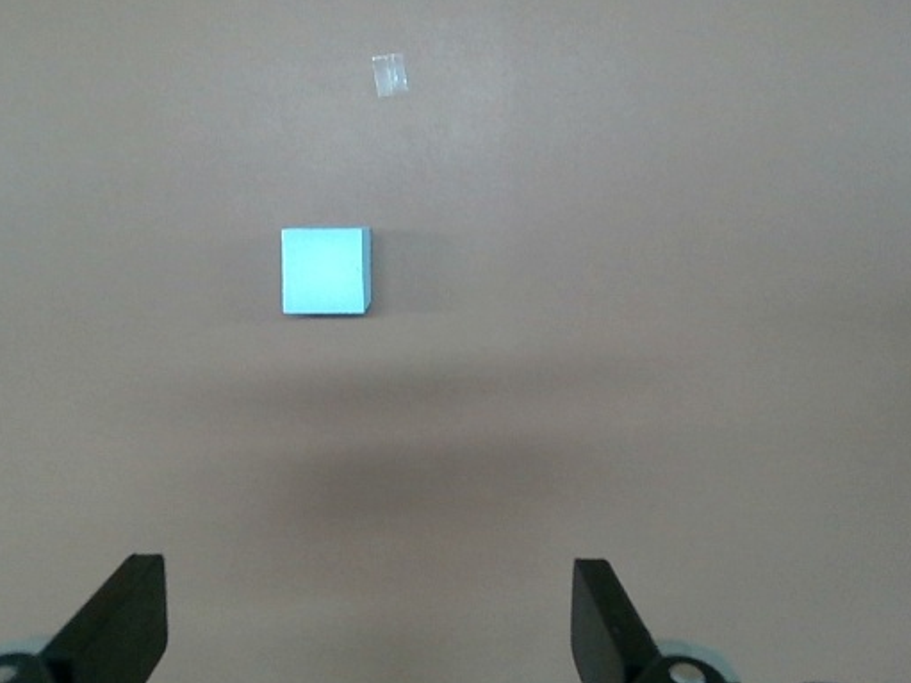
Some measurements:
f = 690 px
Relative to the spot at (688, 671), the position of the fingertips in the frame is higher.
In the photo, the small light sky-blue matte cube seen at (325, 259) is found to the left of the gripper.
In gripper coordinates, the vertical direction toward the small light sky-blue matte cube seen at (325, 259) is up.
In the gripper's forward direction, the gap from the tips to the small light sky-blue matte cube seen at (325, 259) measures 334 mm.
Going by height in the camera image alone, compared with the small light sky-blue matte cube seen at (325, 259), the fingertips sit lower.
